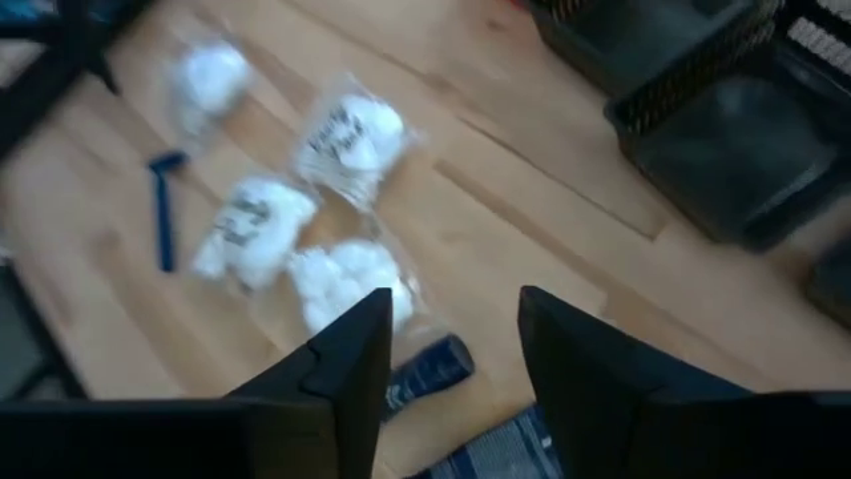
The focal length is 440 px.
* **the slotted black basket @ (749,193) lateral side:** right
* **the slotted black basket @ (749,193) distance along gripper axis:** 16.2 cm
